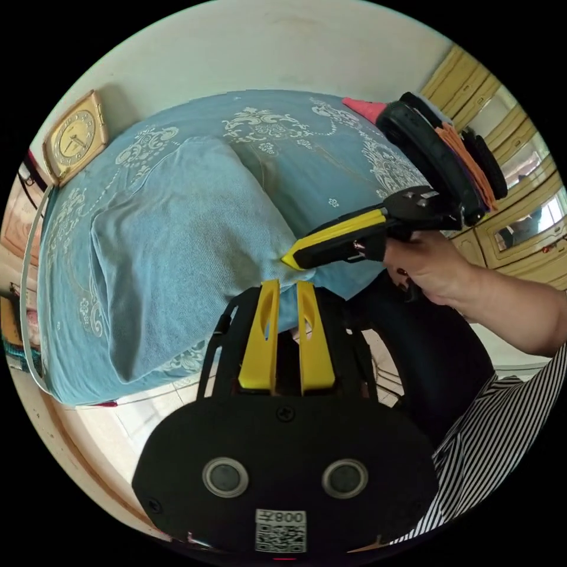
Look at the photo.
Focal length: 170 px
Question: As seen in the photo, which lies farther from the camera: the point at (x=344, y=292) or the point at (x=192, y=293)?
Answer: The point at (x=344, y=292)

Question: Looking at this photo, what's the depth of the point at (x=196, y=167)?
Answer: Approximately 328 mm

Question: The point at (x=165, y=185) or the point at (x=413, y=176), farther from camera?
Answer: The point at (x=413, y=176)

